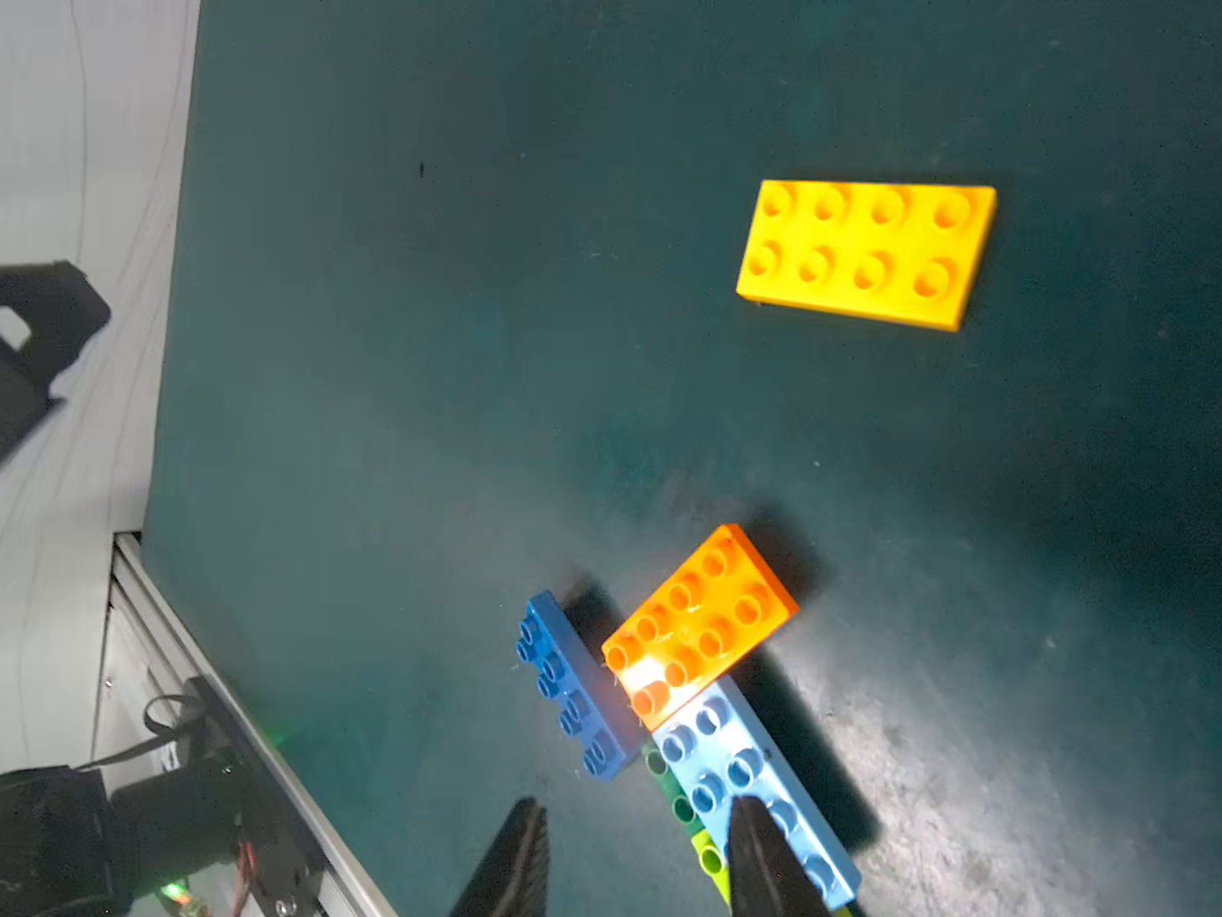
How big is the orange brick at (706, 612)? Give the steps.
Actual size: about 6.4 cm
Edges: (620, 683), (765, 564)
Apparent size = sqrt((765 - 620)^2 + (683 - 564)^2) = 188 px
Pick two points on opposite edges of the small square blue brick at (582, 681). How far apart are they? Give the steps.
Actual size: about 2.3 cm
Edges: (552, 700), (604, 668)
Apparent size = sqrt((604 - 552)^2 + (700 - 668)^2) = 61 px
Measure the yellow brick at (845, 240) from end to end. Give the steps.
Actual size: about 6.4 cm
Edges: (752, 226), (978, 260)
Apparent size = sqrt((978 - 752)^2 + (260 - 226)^2) = 229 px
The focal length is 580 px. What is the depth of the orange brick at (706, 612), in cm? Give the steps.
Distance from the camera = focal length * actual size / apparent size = 580 * 6.4 / 188 = 19.7 cm
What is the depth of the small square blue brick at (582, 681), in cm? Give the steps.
Distance from the camera = focal length * actual size / apparent size = 580 * 2.3 / 61 = 21.9 cm
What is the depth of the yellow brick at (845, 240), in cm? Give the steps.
Distance from the camera = focal length * actual size / apparent size = 580 * 6.4 / 229 = 16.2 cm
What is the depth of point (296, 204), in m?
0.37
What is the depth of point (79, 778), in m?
0.33
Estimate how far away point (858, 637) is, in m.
0.17
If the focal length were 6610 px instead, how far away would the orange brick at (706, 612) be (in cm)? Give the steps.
Distance from the camera = focal length * actual size / apparent size = 6610 * 6.4 / 188 = 225.0 cm
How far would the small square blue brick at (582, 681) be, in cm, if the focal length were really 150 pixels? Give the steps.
Distance from the camera = focal length * actual size / apparent size = 150 * 2.3 / 61 = 5.7 cm
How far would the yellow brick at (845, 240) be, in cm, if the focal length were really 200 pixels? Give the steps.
Distance from the camera = focal length * actual size / apparent size = 200 * 6.4 / 229 = 5.6 cm
